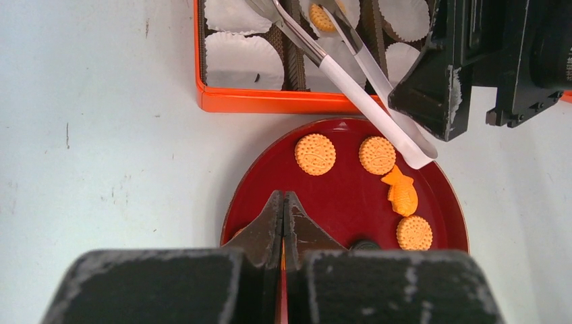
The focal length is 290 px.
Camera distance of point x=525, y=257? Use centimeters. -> 41.2 cm
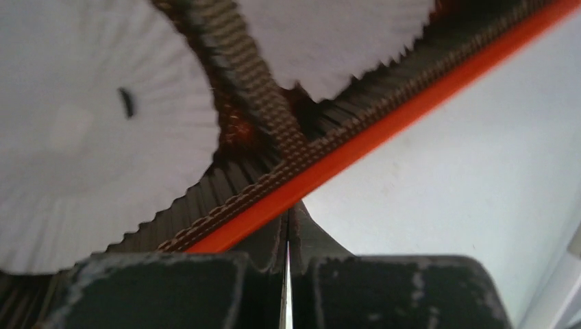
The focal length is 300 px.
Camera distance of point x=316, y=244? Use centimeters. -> 8.5 cm
